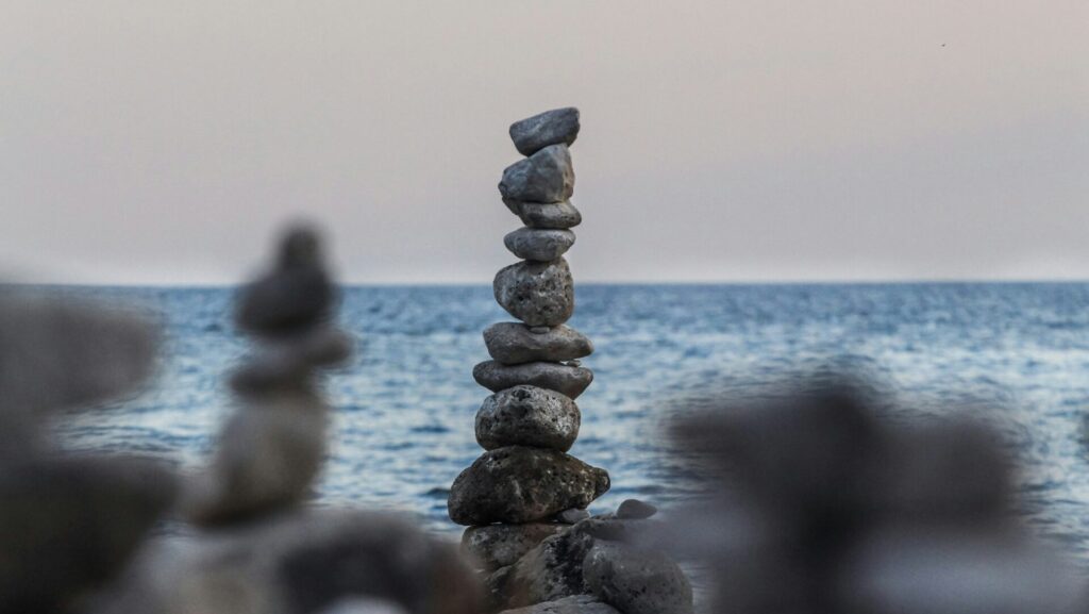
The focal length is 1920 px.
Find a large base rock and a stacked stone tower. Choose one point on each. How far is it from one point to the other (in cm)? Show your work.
Large base rock: at (523, 486), depth: about 313.9 cm
Stacked stone tower: at (531, 363), depth: about 321.3 cm
Gap across the image: about 19.9 cm
Depth gap = 321.3 - 313.9 = 7.4 cm
Distance = sqrt(gap across the image^2 + depth gap^2) = sqrt(19.9^2 + 7.4^2) = 21.2 cm
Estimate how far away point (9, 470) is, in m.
1.37
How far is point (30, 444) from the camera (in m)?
1.37
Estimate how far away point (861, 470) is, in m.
1.35
